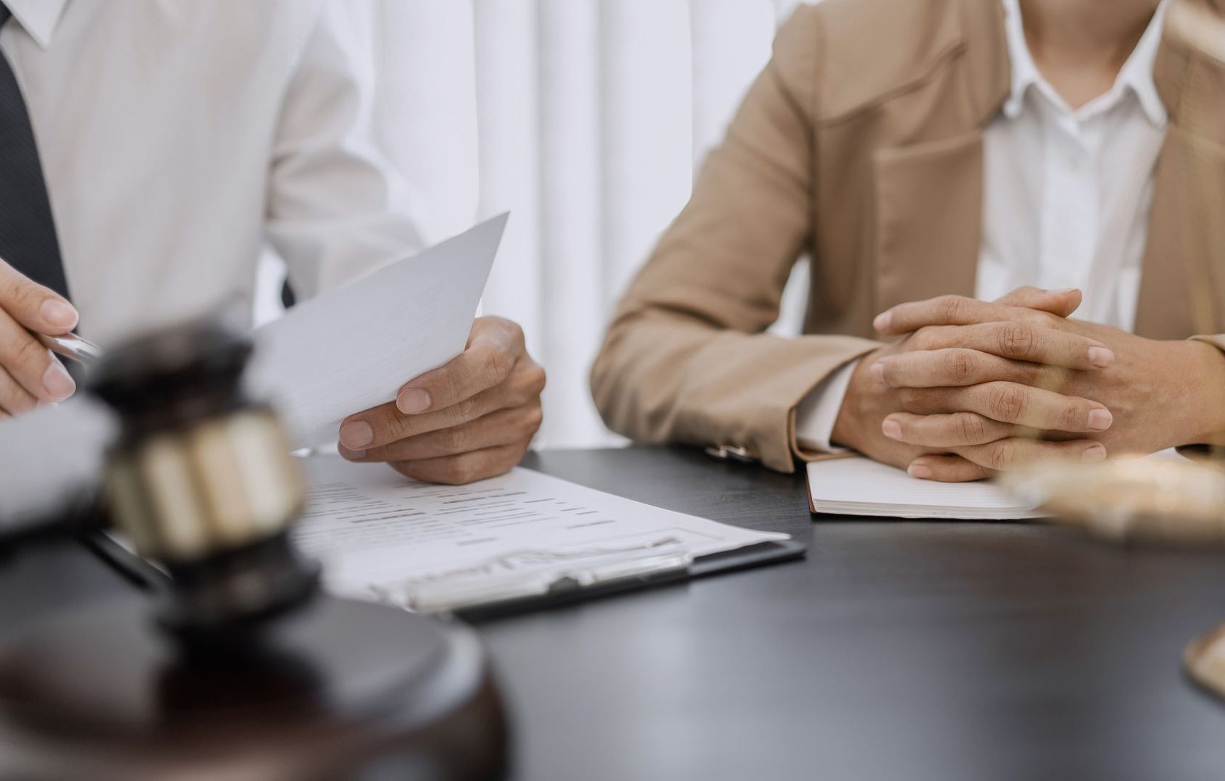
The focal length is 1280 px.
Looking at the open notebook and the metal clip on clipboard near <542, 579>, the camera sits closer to the metal clip on clipboard.
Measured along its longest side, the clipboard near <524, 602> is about 0.292 metres.
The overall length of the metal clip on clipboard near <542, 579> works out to 0.128 metres.
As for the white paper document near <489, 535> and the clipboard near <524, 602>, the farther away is the white paper document.
